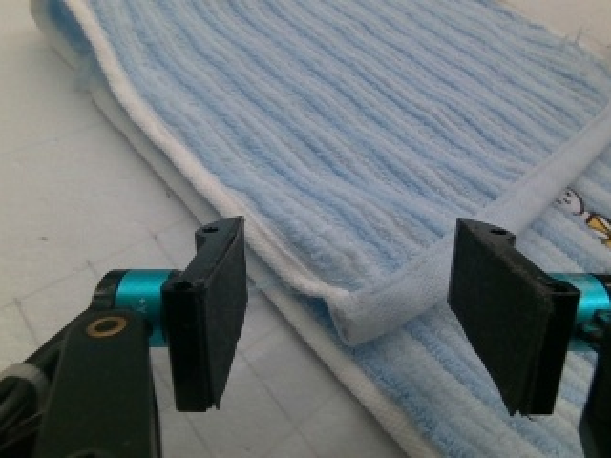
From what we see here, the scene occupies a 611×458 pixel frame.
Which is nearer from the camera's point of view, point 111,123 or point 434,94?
point 111,123

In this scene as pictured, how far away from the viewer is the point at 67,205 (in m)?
0.131

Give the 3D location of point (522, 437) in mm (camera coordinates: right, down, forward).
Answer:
(57, 55, 108)

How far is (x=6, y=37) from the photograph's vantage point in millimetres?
179

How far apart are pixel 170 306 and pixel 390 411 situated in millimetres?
71

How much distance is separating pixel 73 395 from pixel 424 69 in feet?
0.740

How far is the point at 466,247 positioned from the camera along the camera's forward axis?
93 mm

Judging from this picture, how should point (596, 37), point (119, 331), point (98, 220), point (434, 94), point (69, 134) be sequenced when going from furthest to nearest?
1. point (596, 37)
2. point (434, 94)
3. point (69, 134)
4. point (98, 220)
5. point (119, 331)

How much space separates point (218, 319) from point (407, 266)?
65 millimetres

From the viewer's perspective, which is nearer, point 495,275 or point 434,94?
point 495,275

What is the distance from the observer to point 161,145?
152mm

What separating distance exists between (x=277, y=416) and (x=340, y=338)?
0.089ft

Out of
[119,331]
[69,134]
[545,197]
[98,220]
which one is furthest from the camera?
[545,197]

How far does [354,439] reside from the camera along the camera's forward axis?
0.340ft

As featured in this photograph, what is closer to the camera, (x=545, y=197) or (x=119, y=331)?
(x=119, y=331)

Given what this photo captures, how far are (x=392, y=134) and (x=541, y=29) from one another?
0.200 metres

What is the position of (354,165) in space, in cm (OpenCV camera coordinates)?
(1.9, -2.5, 16.3)

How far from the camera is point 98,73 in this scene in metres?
0.169

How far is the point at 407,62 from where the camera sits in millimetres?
227

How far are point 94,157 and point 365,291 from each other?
0.344ft

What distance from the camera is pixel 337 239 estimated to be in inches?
5.41

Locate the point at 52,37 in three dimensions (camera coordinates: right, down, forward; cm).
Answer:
(-10.9, -8.3, 17.8)

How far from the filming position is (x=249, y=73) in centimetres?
19.3
